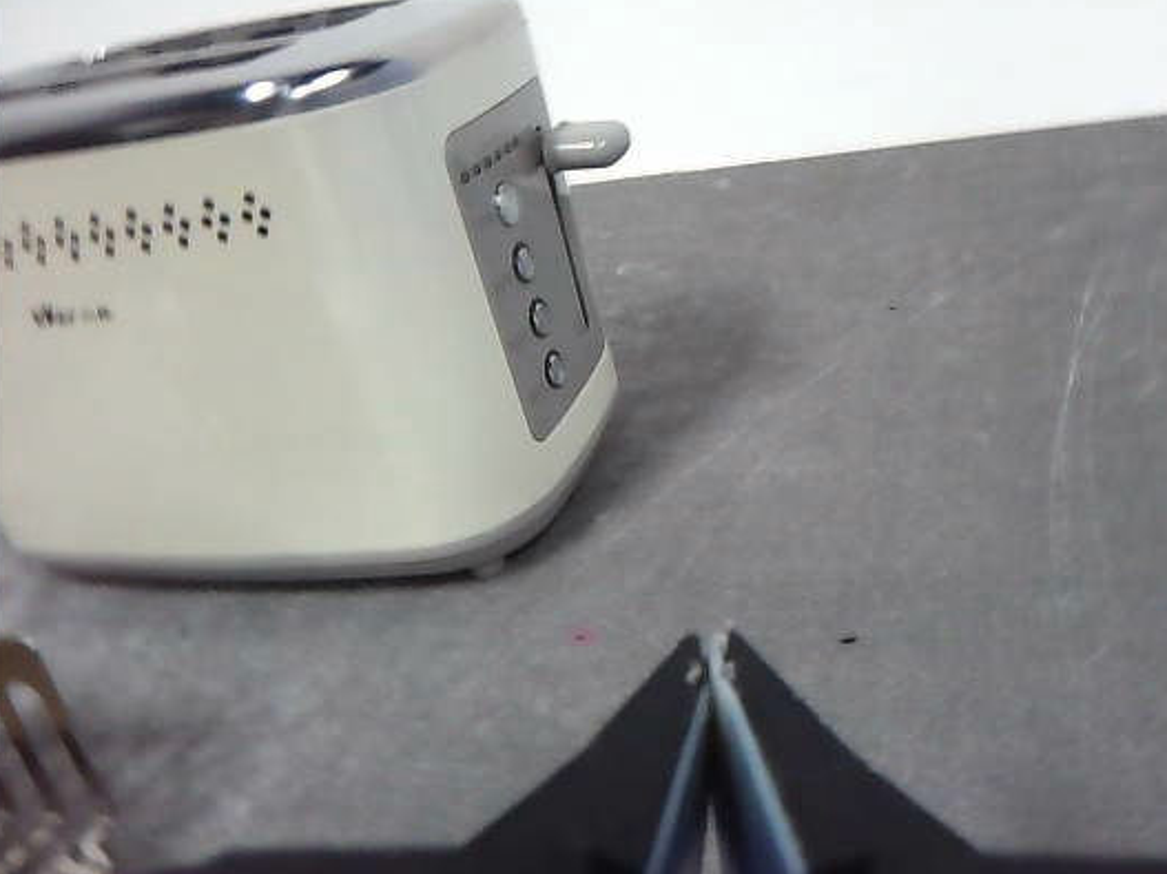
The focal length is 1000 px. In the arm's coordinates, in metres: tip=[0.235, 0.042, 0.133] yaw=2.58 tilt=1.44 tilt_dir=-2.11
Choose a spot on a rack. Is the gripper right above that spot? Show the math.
Rack: pixel (36, 788)
Going straight down, the gripper lands: below the image
Gap right in the image ≈ -0.234 m
Gap up in the image ≈ 0.134 m
Image right, in the arm's axes = (cos(yaw), sin(yaw)) = (cos(2.58), sin(2.58)) = (-0.846, 0.533)
Image up, in the arm's axes = (-sin(yaw), cos(yaw)) = (-0.533, -0.846)
Move = gap right · image right + gap up · image up = -0.234 · (-0.846, 0.533) + 0.134 · (-0.533, -0.846) = (0.127, -0.238) m
New position = tip + move = (0.235, 0.042) + (0.127, -0.238) = (0.362, -0.196) m
Distance to move = √(0.127² + (-0.238)²) = 0.270 m
Lined up (within 0.02 m)? 0.270 ≥ 0.02, so no
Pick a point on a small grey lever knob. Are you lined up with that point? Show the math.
Small grey lever knob: pixel (587, 142)
Going straight down, the gripper lands: below the image
Gap right in the image ≈ -0.041 m
Gap up in the image ≈ 0.270 m
Image right, in the arm's axes = (cos(yaw), sin(yaw)) = (cos(2.58), sin(2.58)) = (-0.846, 0.533)
Image up, in the arm's axes = (-sin(yaw), cos(yaw)) = (-0.533, -0.846)
Move = gap right · image right + gap up · image up = -0.041 · (-0.846, 0.533) + 0.270 · (-0.533, -0.846) = (-0.109, -0.250) m
New position = tip + move = (0.235, 0.042) + (-0.109, -0.250) = (0.126, -0.208) m
Distance to move = √((-0.109)² + (-0.250)²) = 0.273 m
Lined up (within 0.02 m)? 0.273 ≥ 0.02, so no
